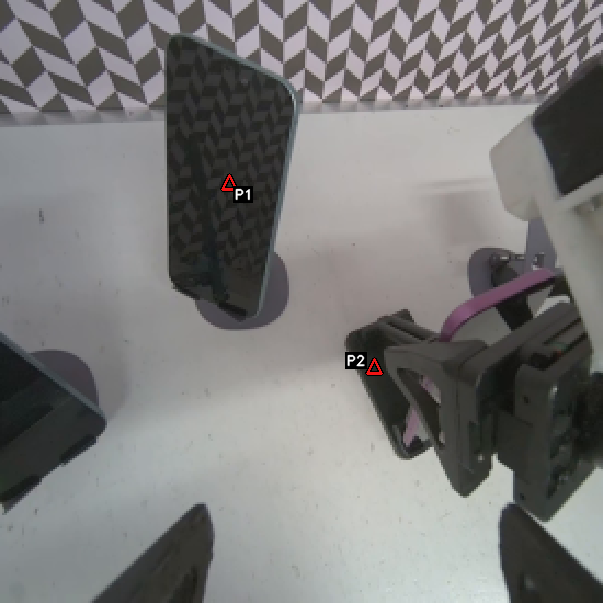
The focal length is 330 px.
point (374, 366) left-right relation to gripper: right
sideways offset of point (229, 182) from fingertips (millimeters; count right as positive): -70
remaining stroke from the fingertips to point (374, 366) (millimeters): 196
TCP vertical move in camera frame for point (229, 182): up
